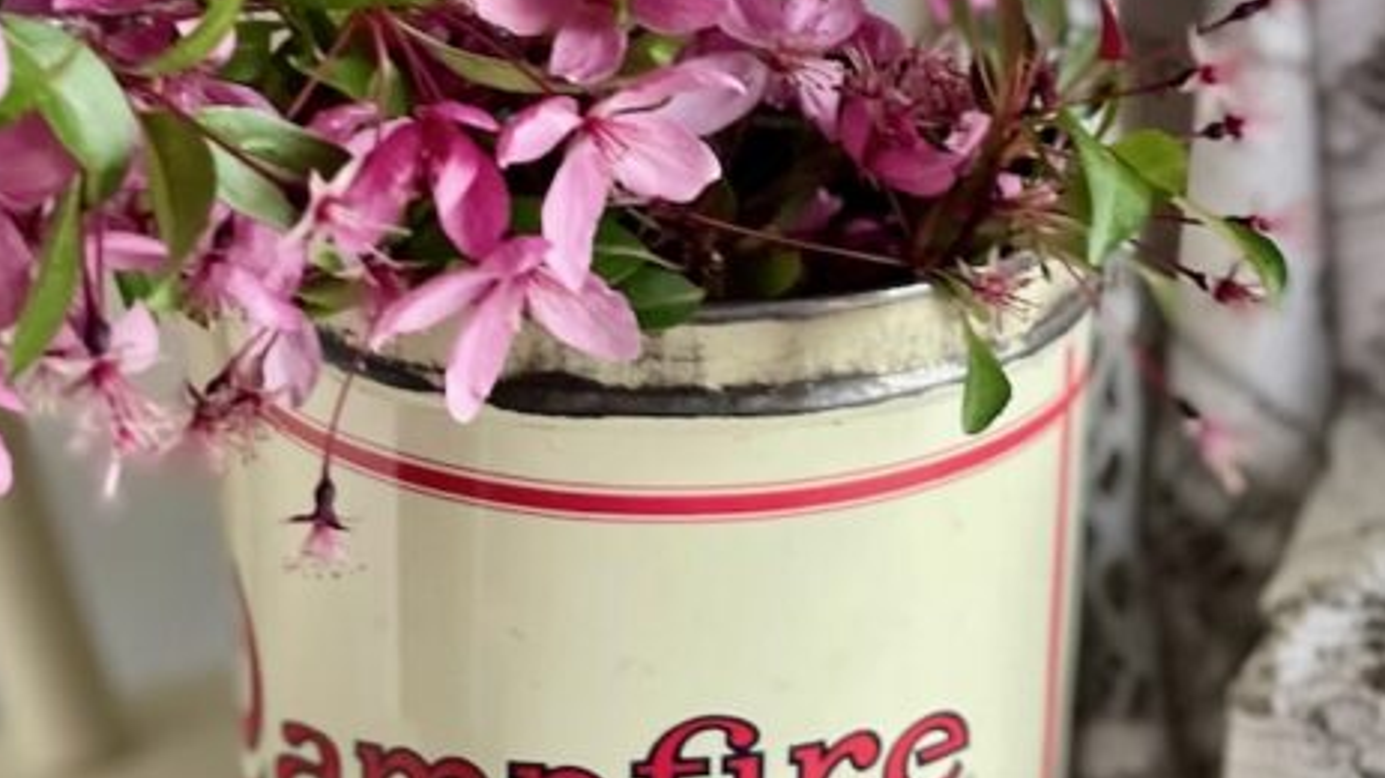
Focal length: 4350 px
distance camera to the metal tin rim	0.589 meters
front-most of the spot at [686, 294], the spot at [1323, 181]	the spot at [686, 294]
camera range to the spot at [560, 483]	0.595 meters
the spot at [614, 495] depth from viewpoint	0.594 meters
